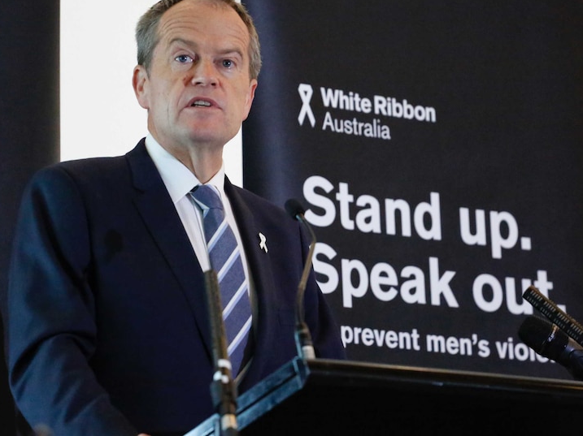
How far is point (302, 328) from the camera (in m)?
3.141
